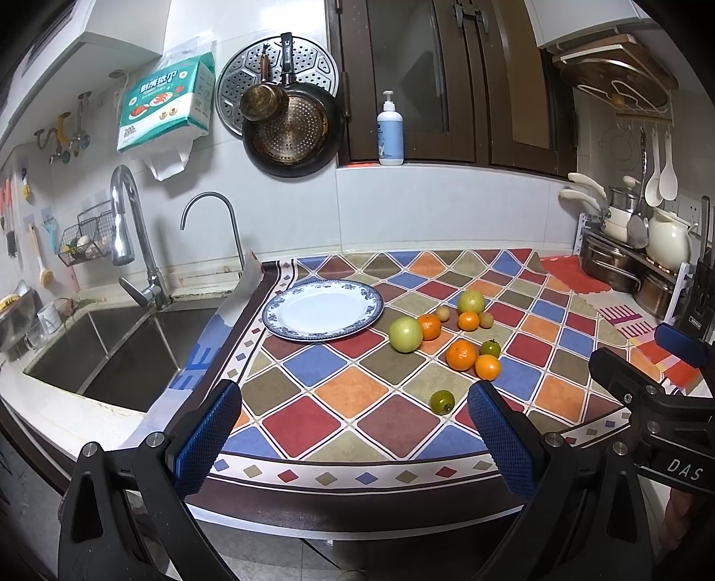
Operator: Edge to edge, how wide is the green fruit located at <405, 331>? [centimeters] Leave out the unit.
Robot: 4.7
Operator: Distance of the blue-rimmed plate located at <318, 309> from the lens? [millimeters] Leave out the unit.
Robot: 508
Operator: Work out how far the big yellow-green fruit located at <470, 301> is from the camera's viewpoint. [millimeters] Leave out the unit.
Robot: 430
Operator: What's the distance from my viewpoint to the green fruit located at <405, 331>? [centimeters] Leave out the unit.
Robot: 36.7
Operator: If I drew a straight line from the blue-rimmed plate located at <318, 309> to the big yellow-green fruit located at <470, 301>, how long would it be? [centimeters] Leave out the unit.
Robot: 27.1
